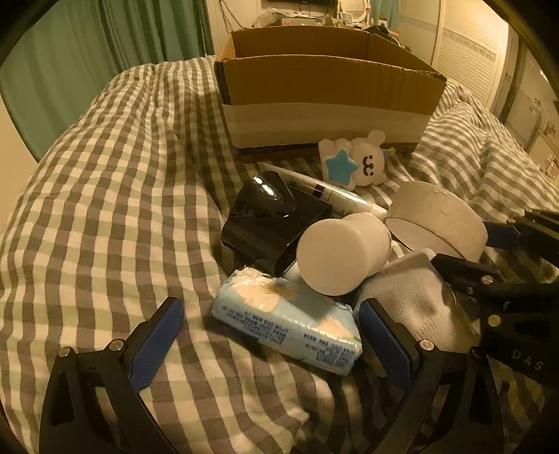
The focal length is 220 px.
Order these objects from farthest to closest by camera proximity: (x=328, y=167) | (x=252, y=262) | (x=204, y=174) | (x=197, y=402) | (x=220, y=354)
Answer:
(x=204, y=174)
(x=328, y=167)
(x=252, y=262)
(x=220, y=354)
(x=197, y=402)

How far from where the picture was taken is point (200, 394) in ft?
0.25

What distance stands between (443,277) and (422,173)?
0.470 feet

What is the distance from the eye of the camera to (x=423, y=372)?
4.9cm

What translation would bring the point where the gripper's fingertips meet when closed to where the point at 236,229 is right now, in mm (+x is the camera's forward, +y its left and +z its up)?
(3, 21, 41)

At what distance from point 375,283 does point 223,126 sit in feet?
0.76

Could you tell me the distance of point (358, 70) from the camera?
0.382 feet

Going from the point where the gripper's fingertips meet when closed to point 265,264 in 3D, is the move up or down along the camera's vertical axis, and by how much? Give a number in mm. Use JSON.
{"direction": "up", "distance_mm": 20}

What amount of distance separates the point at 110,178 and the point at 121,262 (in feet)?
0.23

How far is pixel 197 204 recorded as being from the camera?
0.16 meters

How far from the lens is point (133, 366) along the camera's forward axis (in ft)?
0.18

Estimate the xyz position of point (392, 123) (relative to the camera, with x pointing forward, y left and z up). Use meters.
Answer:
(0.163, -0.119, 0.112)

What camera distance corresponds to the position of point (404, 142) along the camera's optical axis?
0.19 metres

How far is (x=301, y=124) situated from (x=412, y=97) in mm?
113

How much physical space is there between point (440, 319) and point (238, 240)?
0.12 meters

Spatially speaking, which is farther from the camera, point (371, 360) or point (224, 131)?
point (224, 131)

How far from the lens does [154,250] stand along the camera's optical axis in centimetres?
12.5

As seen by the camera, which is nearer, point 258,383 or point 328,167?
point 258,383

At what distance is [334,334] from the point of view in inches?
3.52

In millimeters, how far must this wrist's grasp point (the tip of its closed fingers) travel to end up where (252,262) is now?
23

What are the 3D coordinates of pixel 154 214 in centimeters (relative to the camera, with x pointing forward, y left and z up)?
(14.0, 8.4, 1.8)

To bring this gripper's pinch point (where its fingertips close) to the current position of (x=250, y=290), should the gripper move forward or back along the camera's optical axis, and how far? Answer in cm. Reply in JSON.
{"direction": "back", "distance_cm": 2.6}

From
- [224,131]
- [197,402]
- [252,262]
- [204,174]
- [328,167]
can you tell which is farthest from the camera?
[224,131]

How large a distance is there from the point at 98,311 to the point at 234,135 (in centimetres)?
17.1

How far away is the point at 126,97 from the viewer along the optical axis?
0.594 feet

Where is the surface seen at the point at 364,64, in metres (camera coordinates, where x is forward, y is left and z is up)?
(0.111, -0.071, 0.133)

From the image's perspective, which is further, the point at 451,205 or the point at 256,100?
the point at 256,100
